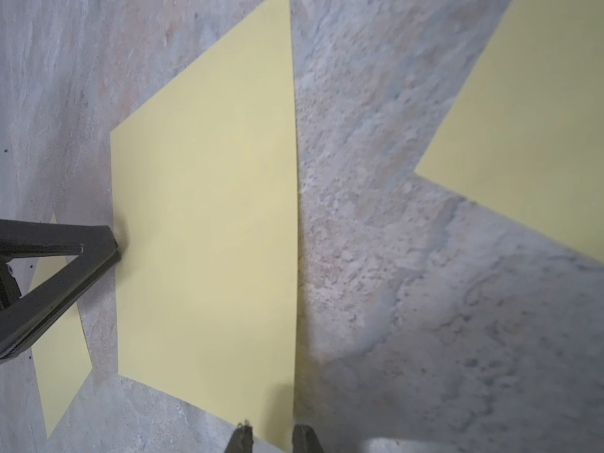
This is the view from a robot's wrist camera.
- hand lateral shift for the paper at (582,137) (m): right: 0.060
